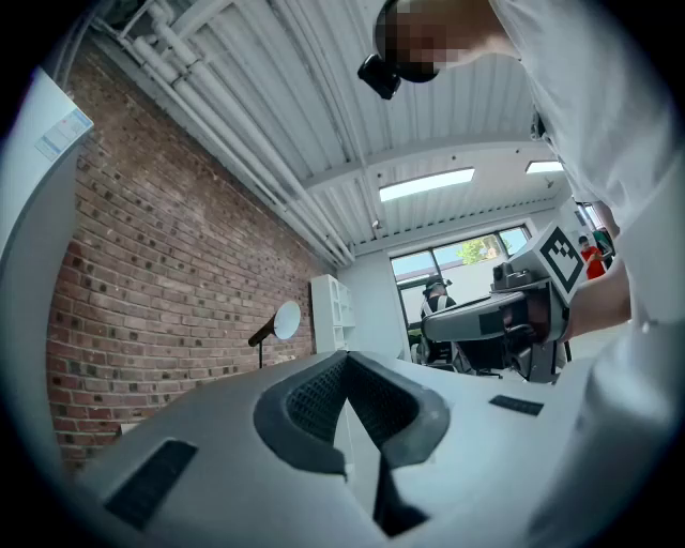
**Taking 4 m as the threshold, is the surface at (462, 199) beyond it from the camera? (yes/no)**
no

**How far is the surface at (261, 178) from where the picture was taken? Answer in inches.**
51.8 in

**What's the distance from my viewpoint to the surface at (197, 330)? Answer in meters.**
0.707 m

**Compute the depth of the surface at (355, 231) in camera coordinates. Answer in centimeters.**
301.2 cm

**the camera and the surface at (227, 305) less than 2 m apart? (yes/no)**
yes

